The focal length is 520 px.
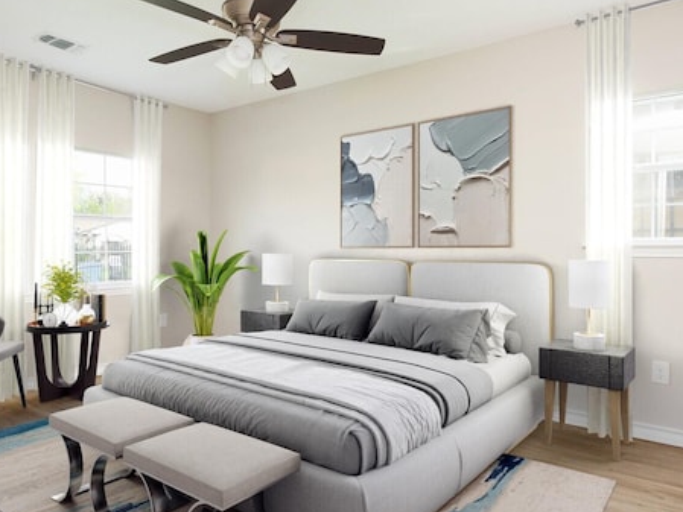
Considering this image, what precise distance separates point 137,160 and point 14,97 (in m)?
1.21

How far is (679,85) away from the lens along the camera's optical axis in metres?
3.27

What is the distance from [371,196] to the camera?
462 cm

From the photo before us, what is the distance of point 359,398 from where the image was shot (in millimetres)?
2329

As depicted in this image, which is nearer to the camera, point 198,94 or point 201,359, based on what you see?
point 201,359

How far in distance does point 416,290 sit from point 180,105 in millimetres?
3347

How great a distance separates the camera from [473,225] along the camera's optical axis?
4035 millimetres

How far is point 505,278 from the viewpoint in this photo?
12.5 ft

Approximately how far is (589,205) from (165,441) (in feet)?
9.69

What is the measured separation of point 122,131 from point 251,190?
1.39 m

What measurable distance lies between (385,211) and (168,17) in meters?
2.22

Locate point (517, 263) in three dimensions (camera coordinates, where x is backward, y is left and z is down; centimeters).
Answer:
(-379, -127, 6)

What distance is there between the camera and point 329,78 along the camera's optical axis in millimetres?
4758

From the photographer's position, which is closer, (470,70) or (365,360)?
(365,360)

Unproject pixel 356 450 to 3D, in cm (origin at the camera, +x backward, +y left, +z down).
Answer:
(-201, -6, 75)

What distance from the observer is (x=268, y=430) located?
88.5 inches

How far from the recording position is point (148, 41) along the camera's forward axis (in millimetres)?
3862

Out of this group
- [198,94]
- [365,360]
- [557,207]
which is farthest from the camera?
[198,94]

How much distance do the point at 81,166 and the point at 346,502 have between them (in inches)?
166

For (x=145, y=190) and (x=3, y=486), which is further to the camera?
(x=145, y=190)

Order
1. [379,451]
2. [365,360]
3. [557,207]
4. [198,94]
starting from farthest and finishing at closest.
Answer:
[198,94], [557,207], [365,360], [379,451]

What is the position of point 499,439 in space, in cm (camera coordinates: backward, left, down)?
(-291, -88, 102)

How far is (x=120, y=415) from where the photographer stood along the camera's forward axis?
2.38 m
